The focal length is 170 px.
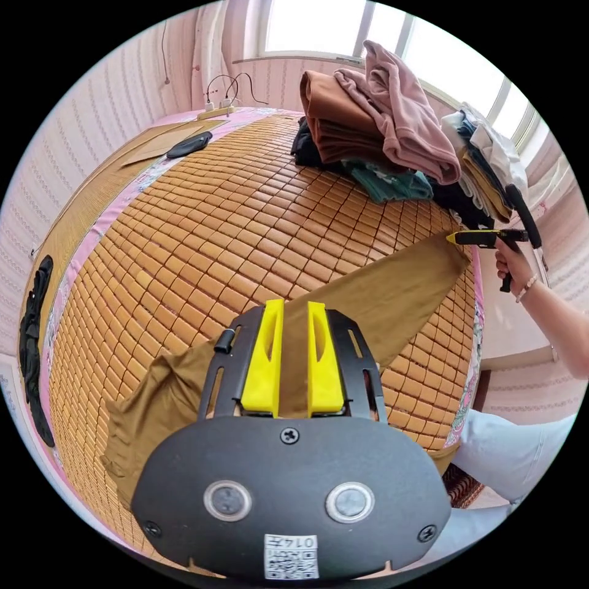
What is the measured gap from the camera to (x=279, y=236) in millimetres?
262

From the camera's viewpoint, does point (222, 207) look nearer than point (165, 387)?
No

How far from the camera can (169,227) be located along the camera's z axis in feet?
0.830

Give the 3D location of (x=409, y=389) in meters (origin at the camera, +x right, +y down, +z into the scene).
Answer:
(0.162, 0.129, 0.199)

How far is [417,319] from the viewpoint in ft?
0.770

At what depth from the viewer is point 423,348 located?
220mm

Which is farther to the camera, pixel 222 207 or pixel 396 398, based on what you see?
pixel 222 207

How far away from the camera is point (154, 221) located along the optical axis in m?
0.257

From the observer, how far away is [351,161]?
0.904 feet

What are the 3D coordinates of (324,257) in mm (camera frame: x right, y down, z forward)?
(41, -64, 256)

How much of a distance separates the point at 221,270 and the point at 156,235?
0.563ft

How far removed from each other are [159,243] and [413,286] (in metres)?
0.452

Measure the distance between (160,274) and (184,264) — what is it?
47mm

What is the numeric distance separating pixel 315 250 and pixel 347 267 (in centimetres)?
5.6

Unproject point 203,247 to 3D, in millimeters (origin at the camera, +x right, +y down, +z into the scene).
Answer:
(-150, -84, 244)

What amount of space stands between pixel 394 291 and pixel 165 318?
1.138 ft

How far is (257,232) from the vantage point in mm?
261

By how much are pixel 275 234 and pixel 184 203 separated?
21.7 centimetres

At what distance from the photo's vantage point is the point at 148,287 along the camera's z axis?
215mm

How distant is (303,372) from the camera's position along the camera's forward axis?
201 millimetres
